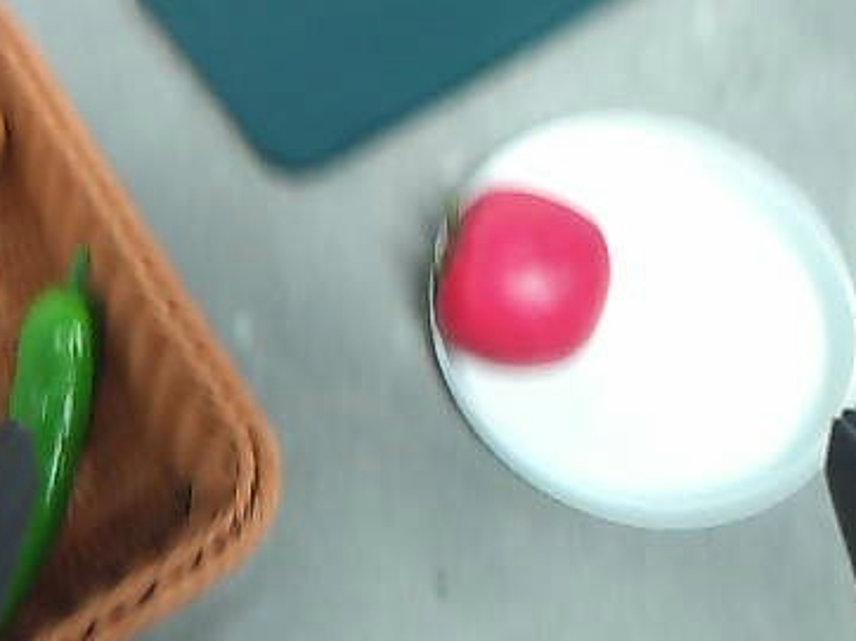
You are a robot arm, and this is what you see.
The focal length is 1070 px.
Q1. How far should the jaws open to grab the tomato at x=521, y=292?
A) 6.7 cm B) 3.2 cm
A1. A

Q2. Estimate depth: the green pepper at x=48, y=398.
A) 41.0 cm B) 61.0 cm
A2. A

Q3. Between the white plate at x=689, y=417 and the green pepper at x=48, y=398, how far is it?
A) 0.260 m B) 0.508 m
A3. A

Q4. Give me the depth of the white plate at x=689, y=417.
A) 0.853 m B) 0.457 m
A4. B

